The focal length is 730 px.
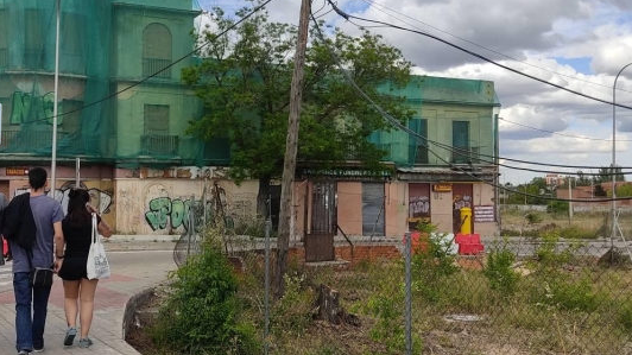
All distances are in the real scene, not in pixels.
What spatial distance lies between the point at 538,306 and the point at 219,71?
2381 cm

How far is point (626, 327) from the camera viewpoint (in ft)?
34.8

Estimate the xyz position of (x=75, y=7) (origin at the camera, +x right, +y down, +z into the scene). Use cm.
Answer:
(-1070, -757, 3177)

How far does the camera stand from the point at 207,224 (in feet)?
29.9

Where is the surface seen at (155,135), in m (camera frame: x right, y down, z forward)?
(-7.49, -1.93, 33.69)

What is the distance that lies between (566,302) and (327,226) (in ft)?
23.5

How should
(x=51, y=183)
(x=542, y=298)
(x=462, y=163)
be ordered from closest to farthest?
(x=542, y=298), (x=51, y=183), (x=462, y=163)

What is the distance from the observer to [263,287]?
11.4m

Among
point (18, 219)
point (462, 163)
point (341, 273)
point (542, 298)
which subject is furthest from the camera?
point (462, 163)

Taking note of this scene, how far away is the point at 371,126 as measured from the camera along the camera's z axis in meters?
33.6

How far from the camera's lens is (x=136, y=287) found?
42.1 feet

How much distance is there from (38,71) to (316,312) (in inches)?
938

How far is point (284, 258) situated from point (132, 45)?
2341cm

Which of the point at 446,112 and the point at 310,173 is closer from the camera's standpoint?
the point at 310,173

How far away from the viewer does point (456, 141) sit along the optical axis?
1624 inches

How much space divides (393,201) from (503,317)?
28.0 metres

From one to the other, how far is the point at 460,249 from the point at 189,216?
6.99m

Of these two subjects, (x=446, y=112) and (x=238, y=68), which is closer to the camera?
(x=238, y=68)

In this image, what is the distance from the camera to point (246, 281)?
11.2m

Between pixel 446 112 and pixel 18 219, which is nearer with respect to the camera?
pixel 18 219

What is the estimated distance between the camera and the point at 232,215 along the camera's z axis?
48.8 ft

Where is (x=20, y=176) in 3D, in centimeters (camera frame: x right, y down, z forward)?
(-1249, -4, 3019)

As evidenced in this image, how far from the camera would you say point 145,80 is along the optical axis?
33.0 metres
